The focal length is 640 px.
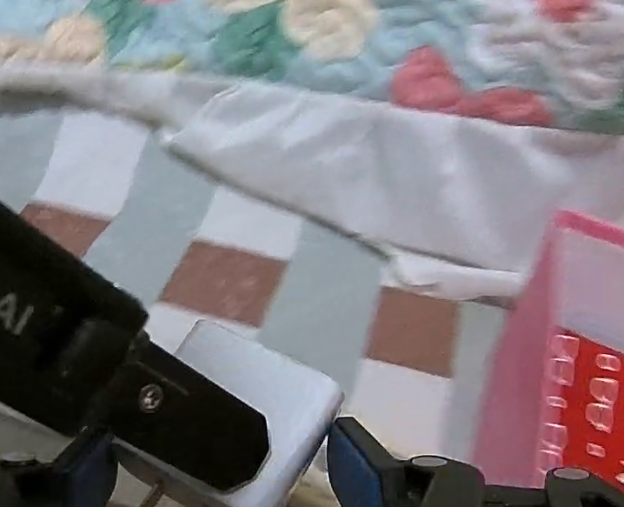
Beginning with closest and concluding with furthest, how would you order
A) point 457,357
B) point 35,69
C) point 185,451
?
point 185,451 < point 457,357 < point 35,69

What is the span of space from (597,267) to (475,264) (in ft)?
0.328

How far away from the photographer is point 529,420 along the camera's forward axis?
9.42 inches

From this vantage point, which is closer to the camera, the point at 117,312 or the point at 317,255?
the point at 117,312

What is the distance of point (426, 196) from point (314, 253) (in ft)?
0.289

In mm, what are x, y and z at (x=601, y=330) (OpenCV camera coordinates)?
(174, 43, 359)

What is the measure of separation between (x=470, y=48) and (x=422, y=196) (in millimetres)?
103

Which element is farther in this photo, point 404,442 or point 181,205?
point 181,205

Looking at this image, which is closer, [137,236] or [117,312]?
[117,312]

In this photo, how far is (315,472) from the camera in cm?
29.9

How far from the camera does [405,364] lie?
385 millimetres

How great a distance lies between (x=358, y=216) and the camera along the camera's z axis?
1.461 ft

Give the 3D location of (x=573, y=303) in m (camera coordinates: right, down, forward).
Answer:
(0.153, 0.027, 0.357)

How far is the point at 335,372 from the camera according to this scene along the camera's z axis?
1.226 feet

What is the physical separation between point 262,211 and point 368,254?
83 mm

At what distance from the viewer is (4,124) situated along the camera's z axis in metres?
0.484

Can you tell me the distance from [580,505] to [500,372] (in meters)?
0.282

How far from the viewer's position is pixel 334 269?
44.2 cm

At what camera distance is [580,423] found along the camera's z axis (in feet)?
1.047

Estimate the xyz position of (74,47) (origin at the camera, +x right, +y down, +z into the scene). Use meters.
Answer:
(-0.171, -0.155, 0.441)

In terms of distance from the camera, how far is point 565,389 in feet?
1.091

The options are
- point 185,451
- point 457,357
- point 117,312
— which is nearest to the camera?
point 117,312
